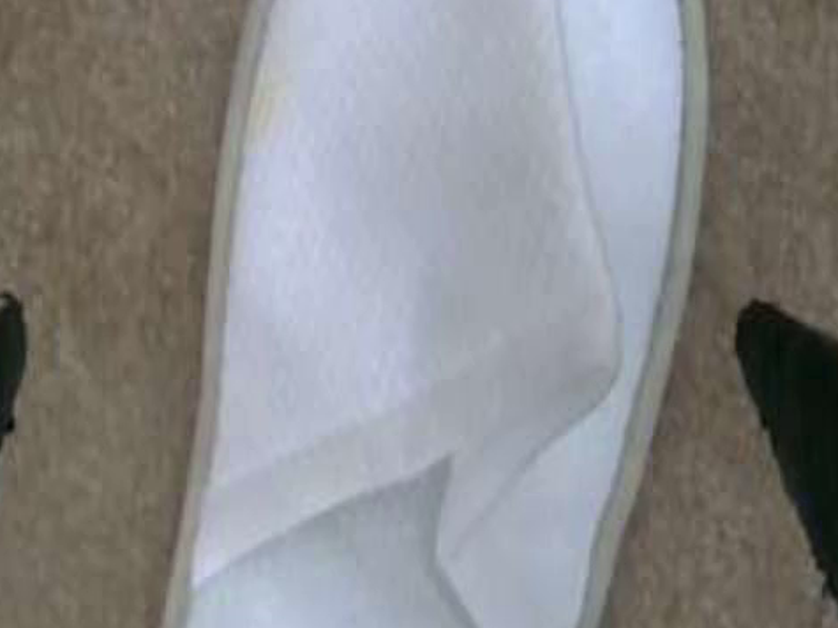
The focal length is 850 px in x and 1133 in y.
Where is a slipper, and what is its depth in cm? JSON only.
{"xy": [456, 321], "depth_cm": 17.7}
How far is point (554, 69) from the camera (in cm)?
17.6
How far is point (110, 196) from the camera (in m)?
0.22
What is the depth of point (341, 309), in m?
0.19
